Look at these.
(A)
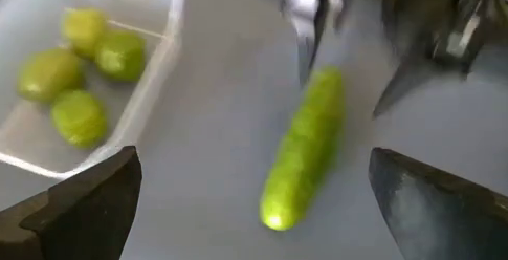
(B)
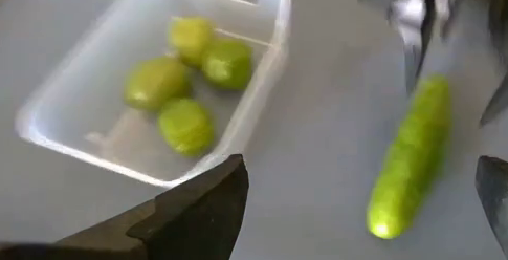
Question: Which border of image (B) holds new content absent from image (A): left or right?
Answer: left

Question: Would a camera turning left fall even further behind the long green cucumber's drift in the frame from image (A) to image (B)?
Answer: yes

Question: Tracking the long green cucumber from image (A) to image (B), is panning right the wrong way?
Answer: no

